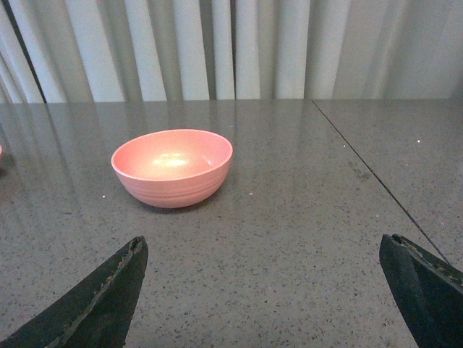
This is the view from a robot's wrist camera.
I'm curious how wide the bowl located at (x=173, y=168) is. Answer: 0.120 m wide.
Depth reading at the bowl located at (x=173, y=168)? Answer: It's 0.402 m away.
